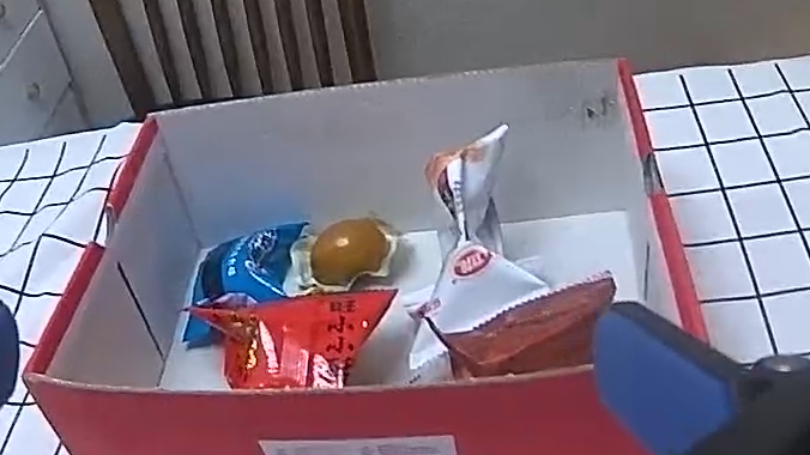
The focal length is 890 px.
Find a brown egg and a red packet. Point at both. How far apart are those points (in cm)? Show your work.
Brown egg: pixel (352, 249), depth ~ 50.1 cm
Red packet: pixel (300, 341), depth ~ 40.1 cm
Offset in the image plane ~ 3.9 cm
Depth offset = 50.1 - 40.1 = 10.0 cm
Total distance = sqrt(offset in the image plane**2 + depth offset**2) = sqrt(3.9**2 + 10.0**2) = 10.7 cm
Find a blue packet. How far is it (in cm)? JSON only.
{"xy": [246, 266], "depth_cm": 49.0}
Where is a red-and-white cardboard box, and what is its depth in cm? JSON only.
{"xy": [139, 406], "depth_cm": 34.0}
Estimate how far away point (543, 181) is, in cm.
50.5
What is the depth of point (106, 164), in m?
0.662
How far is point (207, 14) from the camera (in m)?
1.342
